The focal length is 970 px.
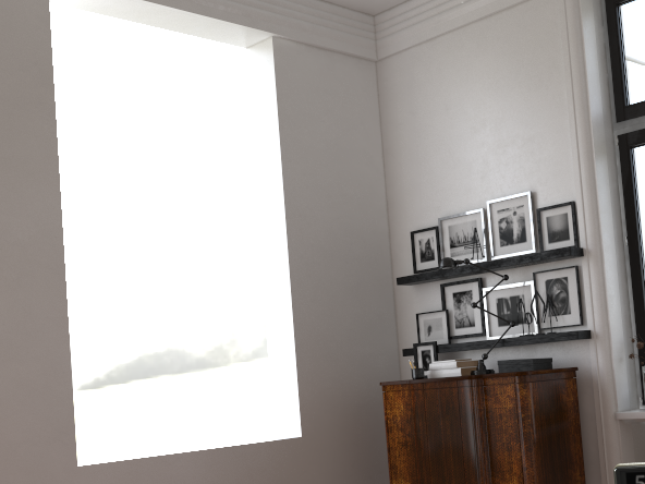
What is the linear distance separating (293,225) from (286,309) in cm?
58

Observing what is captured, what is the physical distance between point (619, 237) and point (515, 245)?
0.68 meters

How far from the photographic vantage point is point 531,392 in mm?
5628

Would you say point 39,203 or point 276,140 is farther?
point 276,140

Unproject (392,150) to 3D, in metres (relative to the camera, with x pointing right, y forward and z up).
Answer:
(0.54, 7.38, 0.69)

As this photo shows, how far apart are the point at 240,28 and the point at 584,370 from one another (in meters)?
3.23

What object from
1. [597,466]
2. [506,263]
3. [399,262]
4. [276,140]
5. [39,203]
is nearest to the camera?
[39,203]

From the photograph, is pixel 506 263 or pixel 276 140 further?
pixel 276 140

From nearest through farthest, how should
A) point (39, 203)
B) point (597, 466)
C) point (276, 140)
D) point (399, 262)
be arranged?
point (39, 203), point (597, 466), point (276, 140), point (399, 262)

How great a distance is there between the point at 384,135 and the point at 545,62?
59.7 inches

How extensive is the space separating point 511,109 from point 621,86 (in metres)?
0.74

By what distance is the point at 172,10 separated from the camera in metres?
6.34

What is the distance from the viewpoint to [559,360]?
6159 millimetres

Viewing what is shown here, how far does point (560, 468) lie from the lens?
571 centimetres

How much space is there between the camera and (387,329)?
23.6 ft

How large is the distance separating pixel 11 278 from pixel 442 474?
2.80 meters

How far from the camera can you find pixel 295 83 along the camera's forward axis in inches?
274

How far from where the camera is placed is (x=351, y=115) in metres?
7.29

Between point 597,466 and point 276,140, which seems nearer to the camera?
point 597,466

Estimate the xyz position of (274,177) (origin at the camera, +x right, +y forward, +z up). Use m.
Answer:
(-0.33, 6.81, 0.45)

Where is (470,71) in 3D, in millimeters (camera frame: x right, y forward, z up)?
(1040, 6846, 1194)

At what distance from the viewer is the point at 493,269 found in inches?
254

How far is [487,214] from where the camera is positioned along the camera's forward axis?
21.9 feet
